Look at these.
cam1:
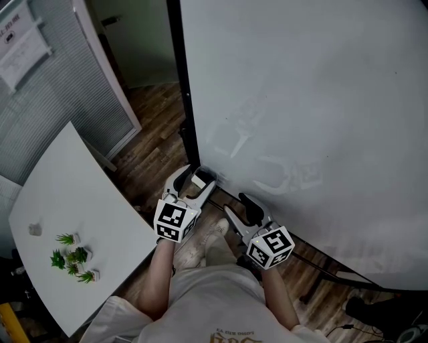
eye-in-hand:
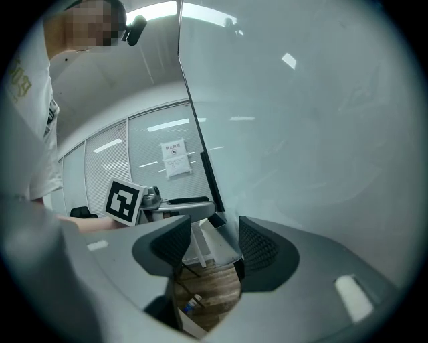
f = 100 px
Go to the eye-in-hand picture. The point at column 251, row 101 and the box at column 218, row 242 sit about 22 cm from each other.
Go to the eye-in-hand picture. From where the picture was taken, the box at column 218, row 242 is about 17 cm away.
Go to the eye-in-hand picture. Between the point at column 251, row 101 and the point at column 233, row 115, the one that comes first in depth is the point at column 251, row 101.
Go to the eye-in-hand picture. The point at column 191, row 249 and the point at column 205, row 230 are 128 cm apart.
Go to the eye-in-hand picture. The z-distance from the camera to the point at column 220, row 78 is 11 cm.
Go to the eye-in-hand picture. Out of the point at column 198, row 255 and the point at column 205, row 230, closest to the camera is the point at column 205, row 230.
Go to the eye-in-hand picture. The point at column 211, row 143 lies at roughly 21 cm from the camera.
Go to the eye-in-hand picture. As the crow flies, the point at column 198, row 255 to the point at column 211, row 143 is 138 cm.
